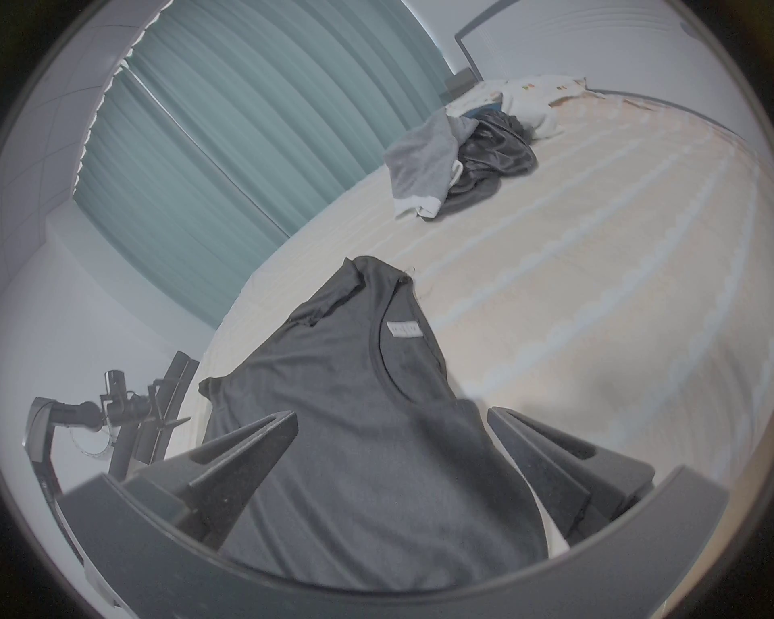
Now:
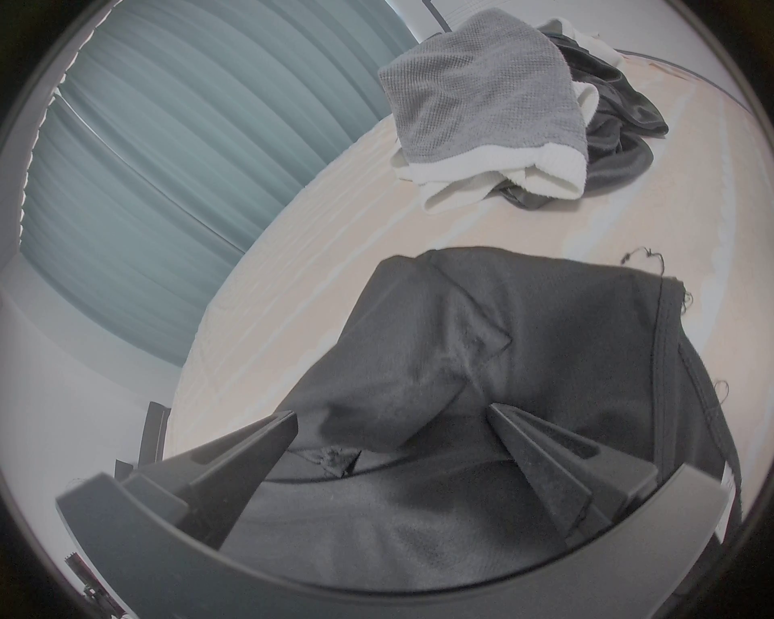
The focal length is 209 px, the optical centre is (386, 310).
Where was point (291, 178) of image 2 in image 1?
[335, 180]
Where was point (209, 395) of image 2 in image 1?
[262, 314]
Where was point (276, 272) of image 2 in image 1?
[321, 247]
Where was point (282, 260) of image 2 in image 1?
[325, 241]
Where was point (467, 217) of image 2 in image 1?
[407, 224]
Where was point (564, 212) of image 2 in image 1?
[436, 222]
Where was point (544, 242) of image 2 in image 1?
[422, 233]
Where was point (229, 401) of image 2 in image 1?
[282, 308]
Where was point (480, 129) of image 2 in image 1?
[417, 186]
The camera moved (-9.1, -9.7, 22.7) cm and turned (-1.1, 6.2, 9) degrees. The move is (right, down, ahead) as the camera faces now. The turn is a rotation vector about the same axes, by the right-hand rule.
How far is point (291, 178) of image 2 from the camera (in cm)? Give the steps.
In image 1: (335, 180)
Lens distortion: too large to triangulate
Depth by eye: about 103.0 cm
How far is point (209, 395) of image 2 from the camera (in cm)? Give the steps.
In image 1: (262, 314)
Lens distortion: too large to triangulate
Depth by eye: about 31.0 cm
